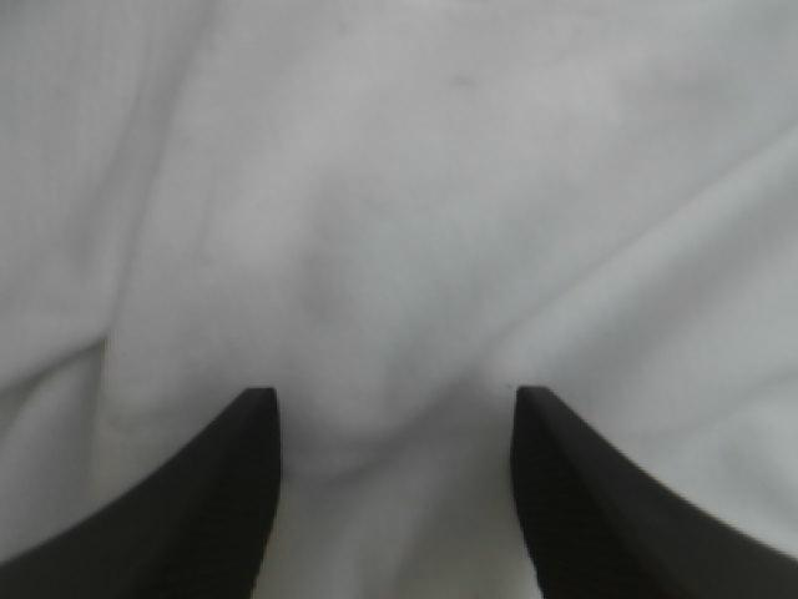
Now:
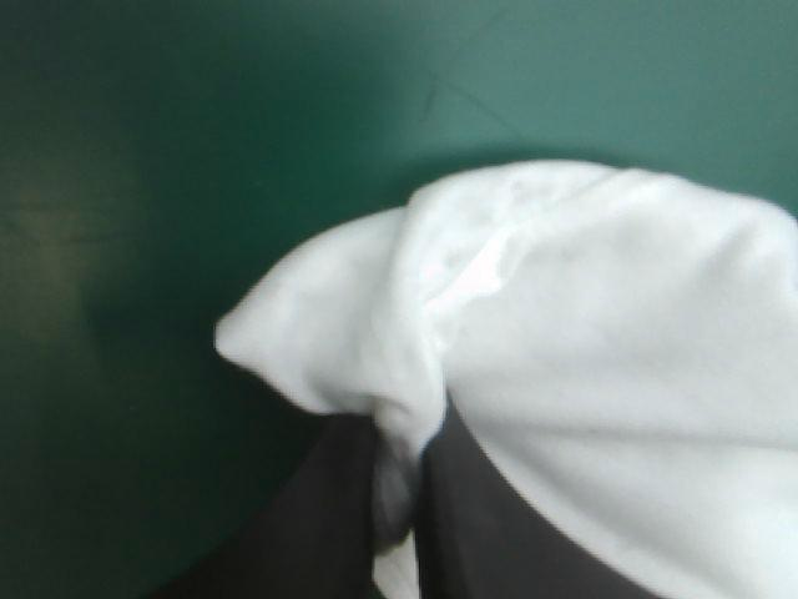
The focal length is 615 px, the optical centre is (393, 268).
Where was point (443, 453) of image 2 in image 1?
on the gripper
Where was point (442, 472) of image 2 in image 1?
on the gripper
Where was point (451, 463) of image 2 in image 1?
on the gripper
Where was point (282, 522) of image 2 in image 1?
on the gripper
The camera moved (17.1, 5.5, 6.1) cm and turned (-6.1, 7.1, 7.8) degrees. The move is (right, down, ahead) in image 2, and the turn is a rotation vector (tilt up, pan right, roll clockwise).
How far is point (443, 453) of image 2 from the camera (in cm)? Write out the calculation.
Match in image 1: it moves with the camera, so can't triangulate
Depth ≈ 9.0 cm
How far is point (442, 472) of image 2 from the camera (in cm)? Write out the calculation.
Match in image 1: it moves with the camera, so can't triangulate
Depth ≈ 8.5 cm
